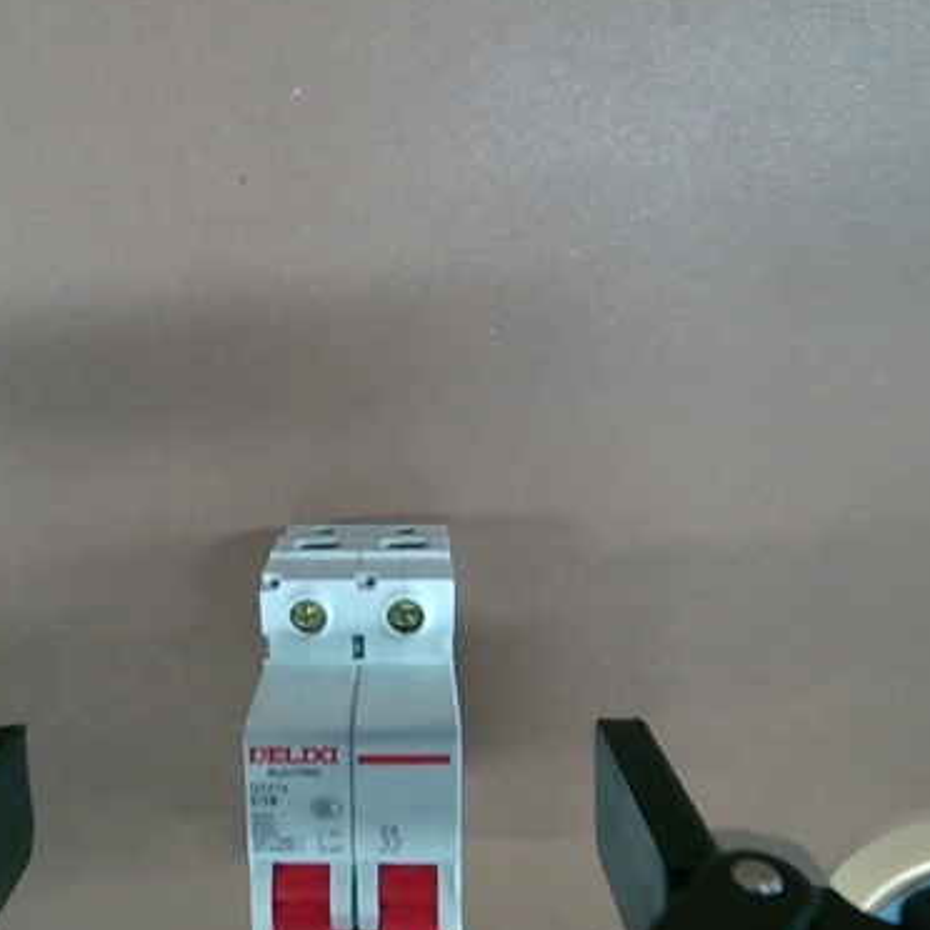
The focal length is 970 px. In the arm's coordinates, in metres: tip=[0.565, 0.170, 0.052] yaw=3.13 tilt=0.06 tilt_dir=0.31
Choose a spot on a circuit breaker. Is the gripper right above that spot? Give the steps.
Circuit breaker: at (351, 736)
Where the gripper would land: (311, 741)
Offset right in the picture ~ 0.007 m
Offset up in the picture ~ 0.002 m
Picture right, in the arm's axes = (cos(yaw), sin(yaw)) = (cos(3.13), sin(3.13)) = (-1.000, 0.012)
Picture up, in the arm's axes = (-sin(yaw), cos(yaw)) = (-0.012, -1.000)
Move = offset right * picture right + offset up * picture up = 0.007 * (-1.000, 0.012) + 0.002 * (-0.012, -1.000) = (-0.007, -0.002) m
New position = tip + move = (0.565, 0.170) + (-0.007, -0.002) = (0.558, 0.168) m
Length of the move = sqrt((-0.007)**2 + (-0.002)**2) = 0.007 m
Lined up (within 0.02 m)? 0.007 < 0.02, so yes
